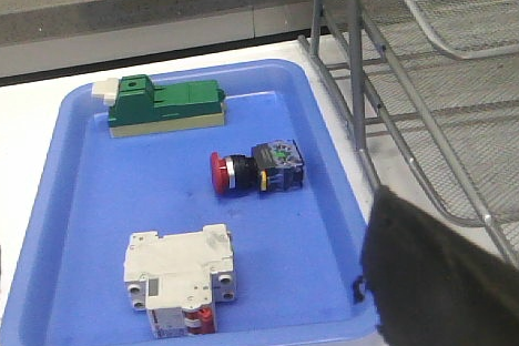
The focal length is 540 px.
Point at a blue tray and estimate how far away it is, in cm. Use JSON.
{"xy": [108, 187], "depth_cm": 50.1}
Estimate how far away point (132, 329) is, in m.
0.38
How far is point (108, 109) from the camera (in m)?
0.55
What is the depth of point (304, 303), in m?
0.38
